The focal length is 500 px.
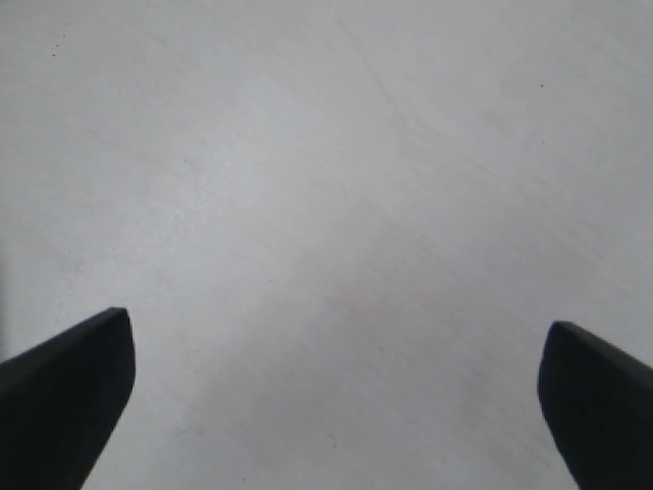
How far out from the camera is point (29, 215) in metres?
0.216

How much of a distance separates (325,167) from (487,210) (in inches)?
2.93

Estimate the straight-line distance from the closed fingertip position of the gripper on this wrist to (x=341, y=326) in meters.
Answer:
0.100

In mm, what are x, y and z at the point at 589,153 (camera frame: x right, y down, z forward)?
(119, -32, 229)

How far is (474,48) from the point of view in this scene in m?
0.230

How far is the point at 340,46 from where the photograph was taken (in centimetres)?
22.7

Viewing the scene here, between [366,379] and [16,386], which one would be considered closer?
[16,386]

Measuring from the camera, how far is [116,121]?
0.721 feet

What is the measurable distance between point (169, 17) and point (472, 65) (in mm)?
137

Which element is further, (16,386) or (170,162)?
(170,162)

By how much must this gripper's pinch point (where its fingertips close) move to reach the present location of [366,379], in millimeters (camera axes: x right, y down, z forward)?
(16, 33, 98)

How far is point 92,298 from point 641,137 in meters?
0.253

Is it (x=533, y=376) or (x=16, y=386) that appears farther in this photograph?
(x=533, y=376)

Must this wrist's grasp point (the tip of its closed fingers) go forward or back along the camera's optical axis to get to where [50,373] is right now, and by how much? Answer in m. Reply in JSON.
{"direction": "back", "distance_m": 0.032}

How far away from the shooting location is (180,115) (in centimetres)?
22.1

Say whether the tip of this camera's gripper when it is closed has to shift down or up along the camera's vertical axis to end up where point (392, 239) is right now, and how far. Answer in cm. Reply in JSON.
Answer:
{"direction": "up", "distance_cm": 2.7}

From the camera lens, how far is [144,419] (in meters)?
0.213

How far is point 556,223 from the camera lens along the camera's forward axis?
0.227m

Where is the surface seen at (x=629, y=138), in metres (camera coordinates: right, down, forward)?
(0.138, -0.039, 0.231)

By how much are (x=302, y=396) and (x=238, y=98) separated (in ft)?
0.436

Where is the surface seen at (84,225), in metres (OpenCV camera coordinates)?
(-0.103, 0.000, 0.216)

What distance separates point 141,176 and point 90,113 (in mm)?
35

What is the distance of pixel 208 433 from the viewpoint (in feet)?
0.701

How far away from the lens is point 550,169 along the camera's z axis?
0.228 metres

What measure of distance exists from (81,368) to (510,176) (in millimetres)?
190
